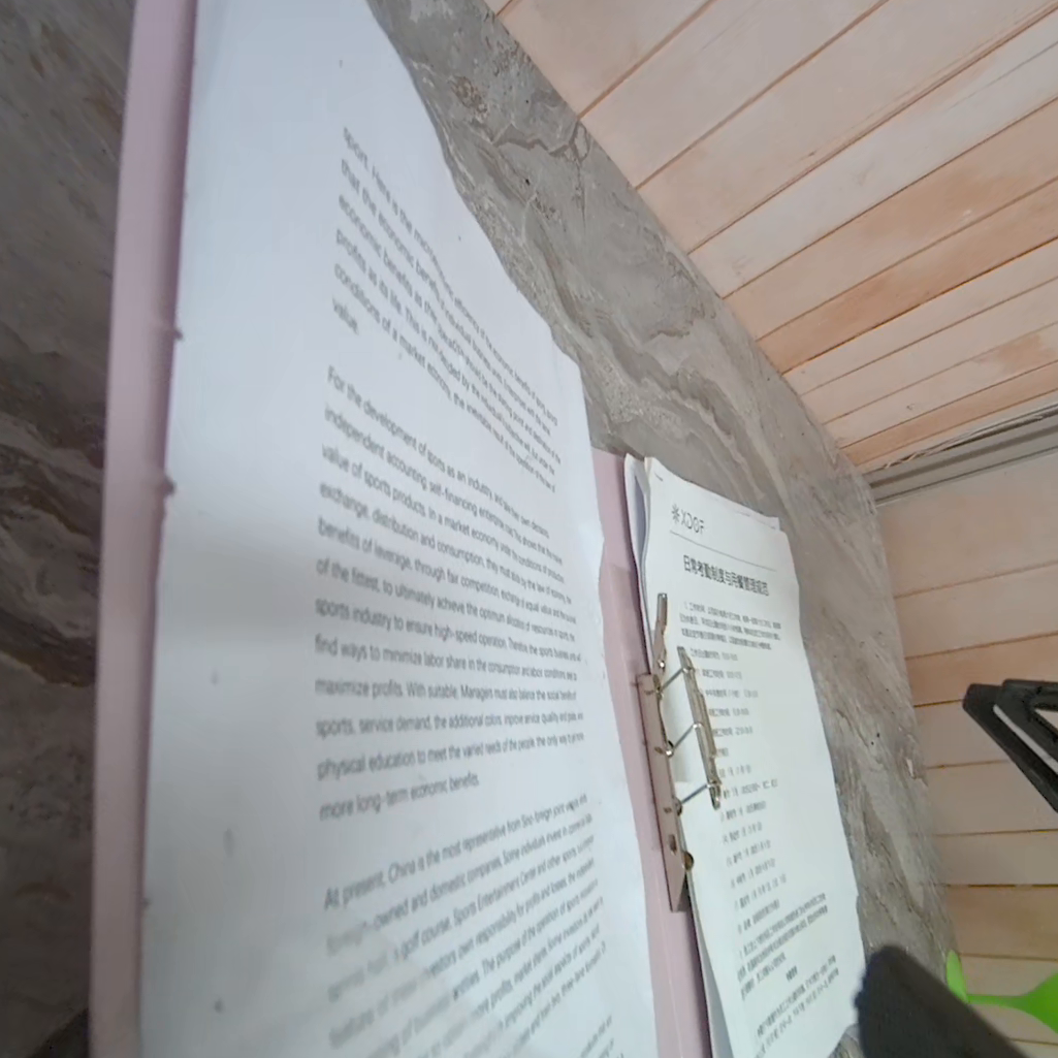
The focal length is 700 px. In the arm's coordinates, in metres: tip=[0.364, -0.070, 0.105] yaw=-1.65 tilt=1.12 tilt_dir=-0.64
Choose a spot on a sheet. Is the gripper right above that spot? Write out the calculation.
Sheet: at (774, 891)
Going straight down, the gripper lands at: (324, 979)
Offset right in the image ≈ 0.318 m
Offset up in the image ≈ 0.017 m
Image right, in the arm's axes = (cos(yaw), sin(yaw)) = (cos(-1.65), sin(-1.65)) = (-0.079, -0.997)
Image up, in the arm's axes = (-sin(yaw), cos(yaw)) = (0.997, -0.079)
Move = offset right * image right + offset up * image up = 0.318 * (-0.079, -0.997) + 0.017 * (0.997, -0.079) = (-0.008, -0.318) m
Goal = tip + move = (0.364, -0.070) + (-0.008, -0.318) = (0.356, -0.388) m
Length of the move = sqrt((-0.008)^2 + (-0.318)^2) = 0.318 m
Lined up (within 0.02 m)? 0.318 >= 0.02, so no
